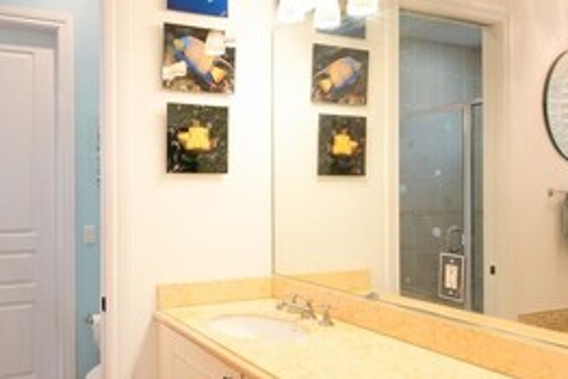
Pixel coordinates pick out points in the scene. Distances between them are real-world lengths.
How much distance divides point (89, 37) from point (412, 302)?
2119 millimetres

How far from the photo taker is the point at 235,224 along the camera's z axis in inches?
81.2

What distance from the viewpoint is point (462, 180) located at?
161 centimetres

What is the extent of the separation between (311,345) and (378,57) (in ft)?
3.43

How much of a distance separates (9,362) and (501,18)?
106 inches

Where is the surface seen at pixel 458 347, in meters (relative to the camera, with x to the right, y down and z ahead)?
(0.44, 0.45, 1.54)

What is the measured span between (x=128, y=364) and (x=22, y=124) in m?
1.50

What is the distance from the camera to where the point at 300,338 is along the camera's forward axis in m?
1.73

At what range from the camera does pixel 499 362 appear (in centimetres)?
145

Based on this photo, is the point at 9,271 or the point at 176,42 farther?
the point at 9,271

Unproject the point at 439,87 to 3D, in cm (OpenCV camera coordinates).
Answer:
(43, -32, 167)

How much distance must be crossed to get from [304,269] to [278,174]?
16.7 inches

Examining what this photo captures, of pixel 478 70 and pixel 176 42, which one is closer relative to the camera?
pixel 478 70

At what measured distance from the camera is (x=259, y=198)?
2133 mm

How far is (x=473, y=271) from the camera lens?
158cm

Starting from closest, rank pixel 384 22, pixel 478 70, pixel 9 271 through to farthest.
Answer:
pixel 478 70 < pixel 384 22 < pixel 9 271

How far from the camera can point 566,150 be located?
4.63 ft

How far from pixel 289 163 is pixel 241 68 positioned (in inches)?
18.0

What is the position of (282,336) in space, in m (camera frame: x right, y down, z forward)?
(-0.04, 0.55, 1.85)

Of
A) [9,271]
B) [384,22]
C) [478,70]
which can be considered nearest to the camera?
[478,70]

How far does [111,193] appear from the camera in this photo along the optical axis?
67.0 inches

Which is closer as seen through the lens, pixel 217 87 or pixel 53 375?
pixel 217 87

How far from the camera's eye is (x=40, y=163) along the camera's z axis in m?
2.45
